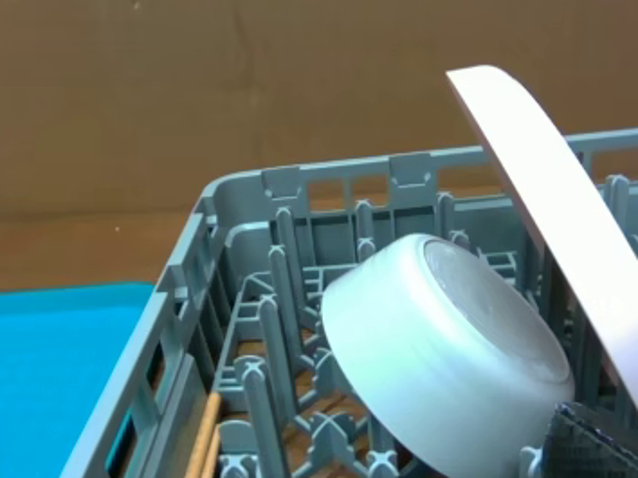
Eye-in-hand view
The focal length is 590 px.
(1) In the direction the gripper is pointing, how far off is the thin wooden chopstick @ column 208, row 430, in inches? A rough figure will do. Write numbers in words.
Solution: Seven inches
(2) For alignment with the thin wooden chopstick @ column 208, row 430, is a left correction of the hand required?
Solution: Yes
